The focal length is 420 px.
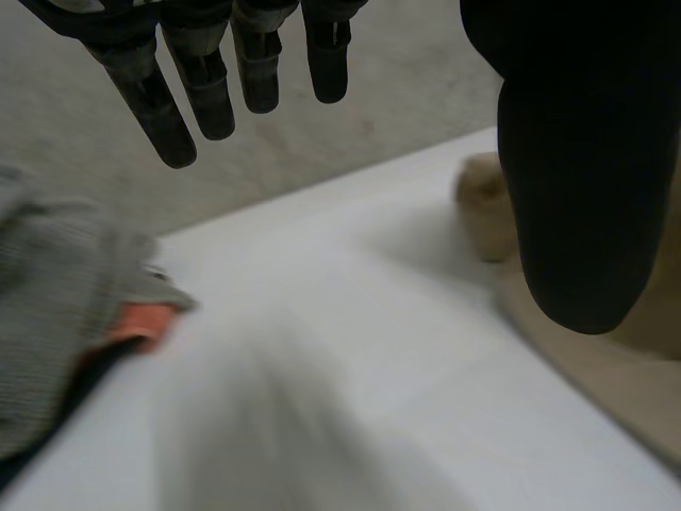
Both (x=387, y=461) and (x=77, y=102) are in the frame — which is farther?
(x=77, y=102)

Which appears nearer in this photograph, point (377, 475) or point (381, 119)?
point (377, 475)

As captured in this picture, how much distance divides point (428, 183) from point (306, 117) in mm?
259

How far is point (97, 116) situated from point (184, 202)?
0.165 metres

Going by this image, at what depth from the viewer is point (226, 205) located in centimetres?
69.1

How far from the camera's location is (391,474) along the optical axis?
0.186m

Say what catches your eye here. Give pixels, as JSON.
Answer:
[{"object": "tan trousers", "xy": [596, 374]}]

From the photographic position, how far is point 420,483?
0.179 meters

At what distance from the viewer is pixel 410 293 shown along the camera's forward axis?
322 mm

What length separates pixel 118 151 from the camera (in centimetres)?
60.0

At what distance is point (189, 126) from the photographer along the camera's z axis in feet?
2.076

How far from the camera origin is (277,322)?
32.3 cm

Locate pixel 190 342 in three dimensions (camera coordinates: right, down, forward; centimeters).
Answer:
(-11.7, 6.5, 32.3)

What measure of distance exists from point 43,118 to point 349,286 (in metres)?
0.497

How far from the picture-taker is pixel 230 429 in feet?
0.756

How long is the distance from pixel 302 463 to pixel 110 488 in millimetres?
101

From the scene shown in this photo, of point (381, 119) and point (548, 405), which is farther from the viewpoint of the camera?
point (381, 119)

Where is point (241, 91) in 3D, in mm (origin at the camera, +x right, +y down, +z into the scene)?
(-157, -262, 649)
